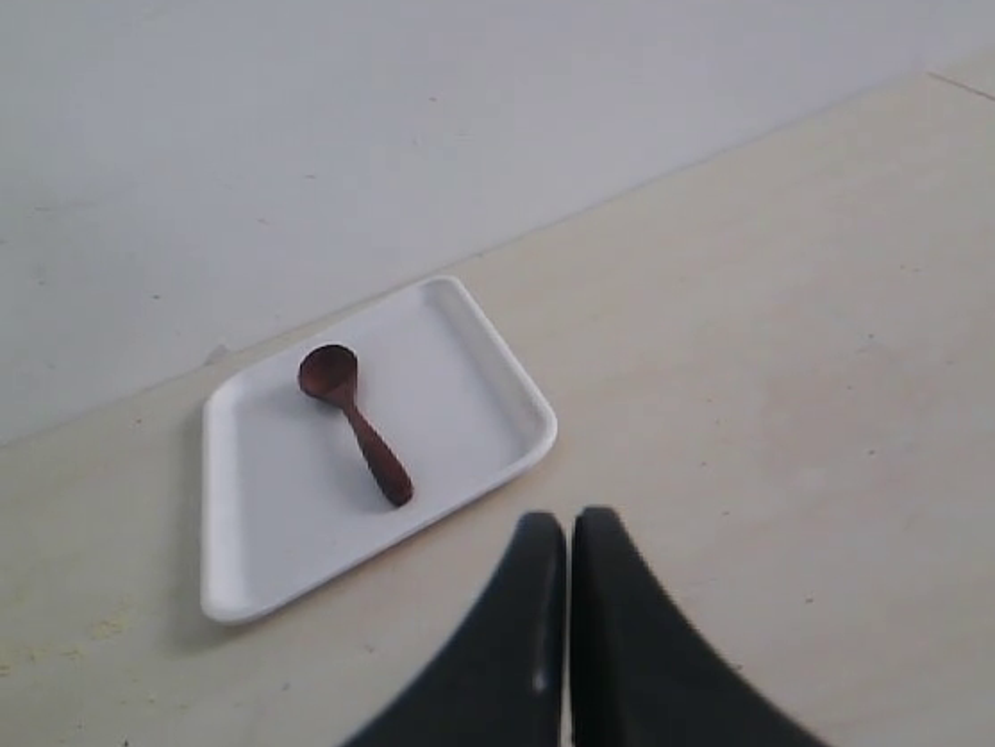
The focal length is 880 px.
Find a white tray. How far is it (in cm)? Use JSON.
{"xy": [295, 510], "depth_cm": 49.1}
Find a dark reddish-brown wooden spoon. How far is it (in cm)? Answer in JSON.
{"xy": [327, 374], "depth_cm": 59.1}
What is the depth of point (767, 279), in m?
0.521
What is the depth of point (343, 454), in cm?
52.0
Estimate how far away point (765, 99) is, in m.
0.678
